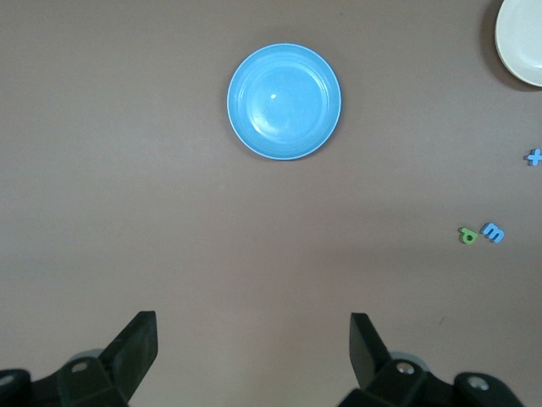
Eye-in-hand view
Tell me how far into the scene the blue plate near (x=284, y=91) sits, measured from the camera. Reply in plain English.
58.7 cm, roughly.

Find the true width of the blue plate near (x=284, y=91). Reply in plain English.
Best guess: 19.8 cm.

